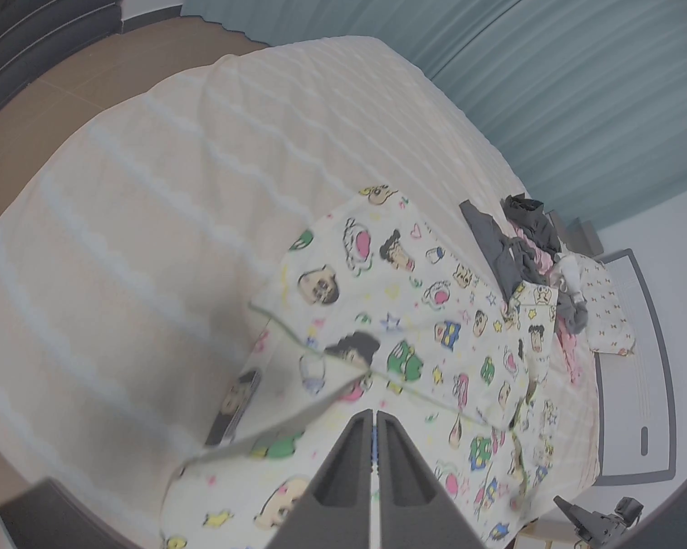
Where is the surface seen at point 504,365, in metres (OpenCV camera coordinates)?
(0.275, 0.156, 0.330)

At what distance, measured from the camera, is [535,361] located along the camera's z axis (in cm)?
36.9

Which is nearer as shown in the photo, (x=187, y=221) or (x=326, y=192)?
(x=187, y=221)

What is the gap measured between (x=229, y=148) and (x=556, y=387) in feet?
2.75

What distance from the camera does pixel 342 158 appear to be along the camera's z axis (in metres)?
0.32

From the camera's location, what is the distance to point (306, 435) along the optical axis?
15.4cm

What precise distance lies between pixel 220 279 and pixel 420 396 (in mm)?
221

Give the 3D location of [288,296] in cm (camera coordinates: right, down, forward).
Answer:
(-4.9, 1.9, 20.8)

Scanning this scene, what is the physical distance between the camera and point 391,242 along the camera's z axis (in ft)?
0.94

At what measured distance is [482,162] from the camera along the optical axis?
686 millimetres

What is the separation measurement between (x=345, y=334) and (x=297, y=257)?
0.09 m

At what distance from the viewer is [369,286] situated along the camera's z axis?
0.25 m

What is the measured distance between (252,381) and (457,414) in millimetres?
234

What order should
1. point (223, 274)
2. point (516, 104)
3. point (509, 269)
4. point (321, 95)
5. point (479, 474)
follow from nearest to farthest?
point (223, 274) → point (479, 474) → point (321, 95) → point (509, 269) → point (516, 104)

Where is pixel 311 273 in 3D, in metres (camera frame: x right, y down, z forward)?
(-0.031, -0.001, 0.228)

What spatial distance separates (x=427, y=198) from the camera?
1.289ft

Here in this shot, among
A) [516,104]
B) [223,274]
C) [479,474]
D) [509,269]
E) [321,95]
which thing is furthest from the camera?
[516,104]

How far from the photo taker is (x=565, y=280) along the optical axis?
51.7cm

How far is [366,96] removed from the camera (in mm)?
447

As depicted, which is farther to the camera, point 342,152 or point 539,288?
point 539,288

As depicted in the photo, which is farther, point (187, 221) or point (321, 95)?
point (321, 95)

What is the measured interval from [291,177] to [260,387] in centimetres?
22.0

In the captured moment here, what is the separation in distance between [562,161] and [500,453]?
170.7 cm
